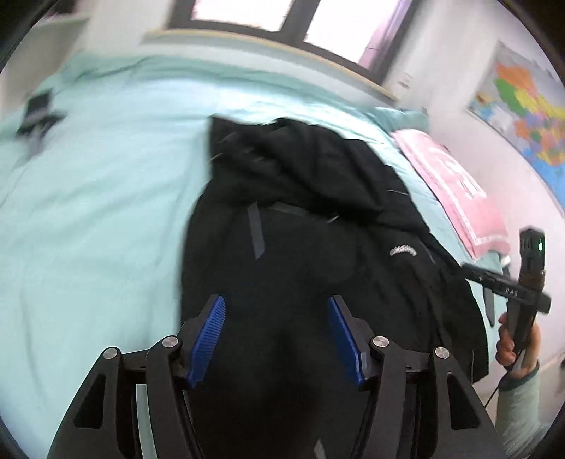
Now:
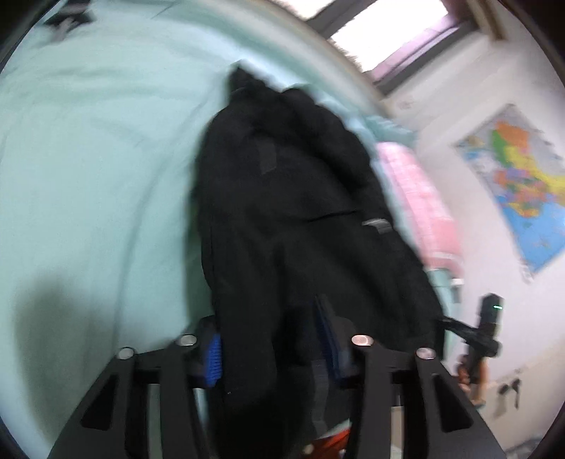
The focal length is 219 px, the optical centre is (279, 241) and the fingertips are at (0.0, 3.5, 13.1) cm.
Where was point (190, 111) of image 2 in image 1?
[170, 207]
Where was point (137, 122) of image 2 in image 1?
[121, 251]
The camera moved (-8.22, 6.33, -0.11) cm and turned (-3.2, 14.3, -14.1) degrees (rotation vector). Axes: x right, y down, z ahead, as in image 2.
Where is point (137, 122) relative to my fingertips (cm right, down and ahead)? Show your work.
In image 1: (121, 251)
Lens distortion: too large to triangulate
Depth ≈ 14.2 cm
Right of the camera ≈ -12.5 cm
Down from the camera ≈ -10.5 cm
From the fingertips = (right, down, depth) - fingertips = (-12.5, -10.5, 14.2) - (0.0, 3.5, 13.1) = (-12.5, -14.0, 1.1) cm
Between the fingers? no
